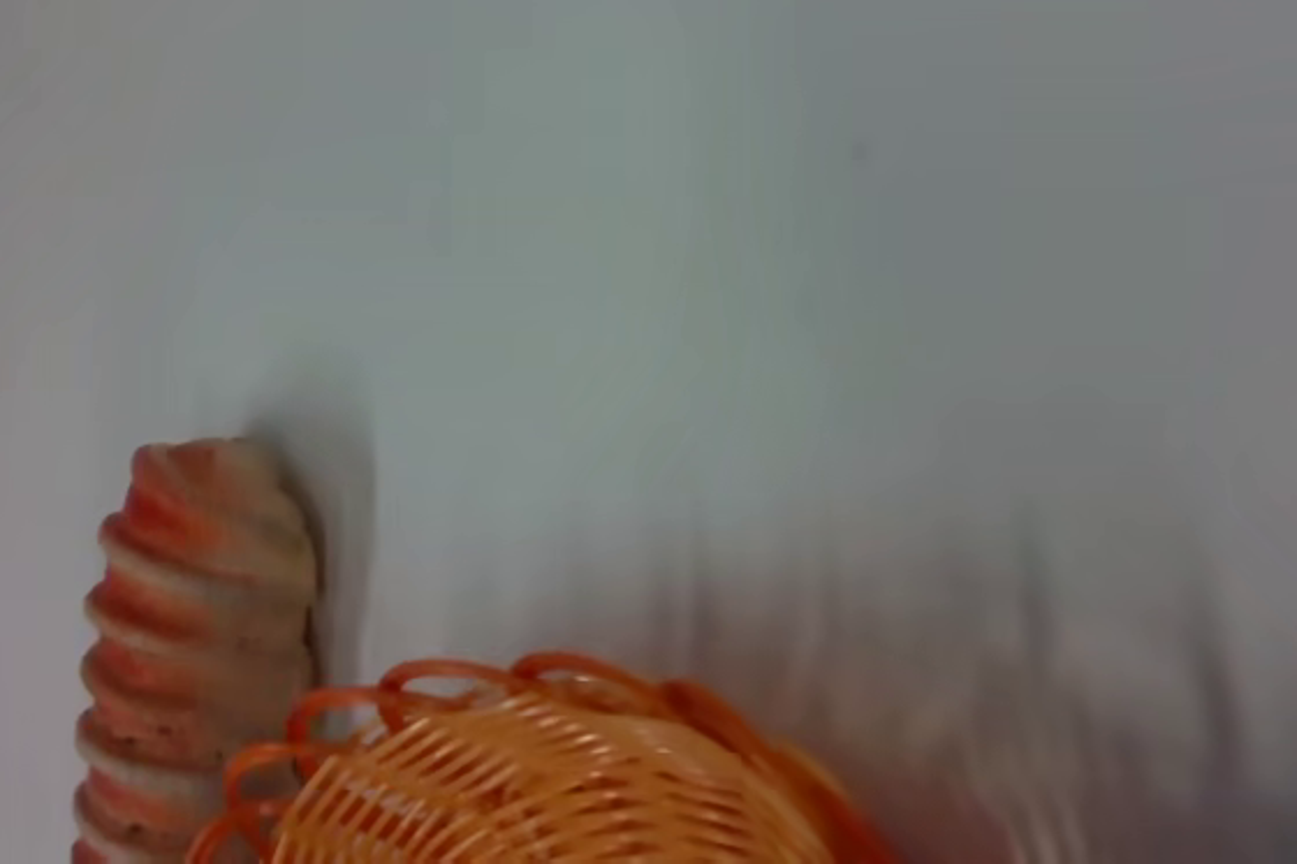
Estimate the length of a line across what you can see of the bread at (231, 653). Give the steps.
Physical size ≈ 5.5 cm
Opposite edges: (88, 647), (315, 658)
Size in pixels = sqrt((315 - 88)^2 + (658 - 647)^2) = 227 px
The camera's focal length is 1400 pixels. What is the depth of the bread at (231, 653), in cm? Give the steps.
Depth = focal length * physical size / size in pixels = 1400 * 5.5 / 227 = 33.9 cm
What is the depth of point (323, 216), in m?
0.339
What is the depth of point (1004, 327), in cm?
20.6
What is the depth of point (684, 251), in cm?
25.3
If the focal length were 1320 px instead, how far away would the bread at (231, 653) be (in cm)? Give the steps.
Depth = focal length * physical size / size in pixels = 1320 * 5.5 / 227 = 32.0 cm
